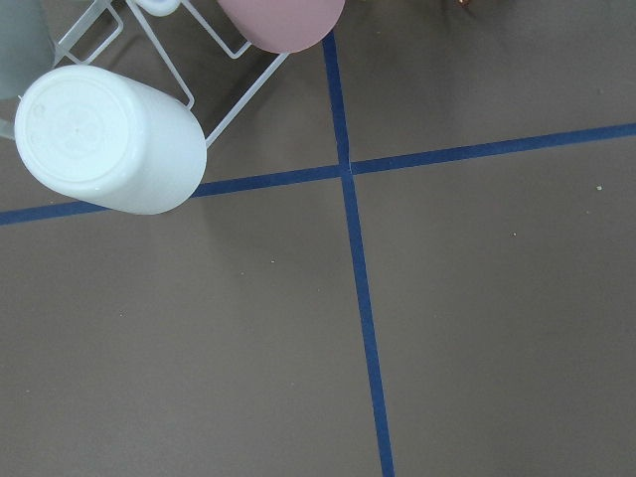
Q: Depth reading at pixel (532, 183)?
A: It's roughly 36.5 cm from the lens.
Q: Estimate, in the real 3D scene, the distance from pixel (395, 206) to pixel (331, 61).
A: Roughly 12.3 cm.
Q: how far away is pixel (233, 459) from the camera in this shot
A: Its depth is about 37.3 cm.
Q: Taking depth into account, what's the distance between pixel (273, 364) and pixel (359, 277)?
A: I'd say 9.7 cm.
